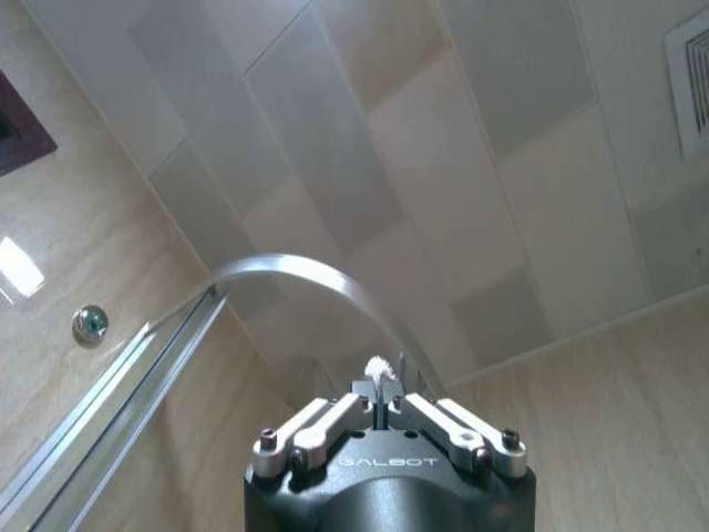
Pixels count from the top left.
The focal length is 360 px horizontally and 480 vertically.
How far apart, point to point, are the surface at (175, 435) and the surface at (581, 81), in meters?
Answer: Around 1.584 meters, point to point.
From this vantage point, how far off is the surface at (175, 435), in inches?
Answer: Depth: 51.5 inches.
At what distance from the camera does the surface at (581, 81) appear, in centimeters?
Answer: The depth is 103.6 centimeters.
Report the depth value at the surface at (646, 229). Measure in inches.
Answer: Approximately 45.9 inches.
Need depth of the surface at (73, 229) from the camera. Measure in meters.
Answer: 1.212 meters.
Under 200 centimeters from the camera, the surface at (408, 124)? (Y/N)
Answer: Y
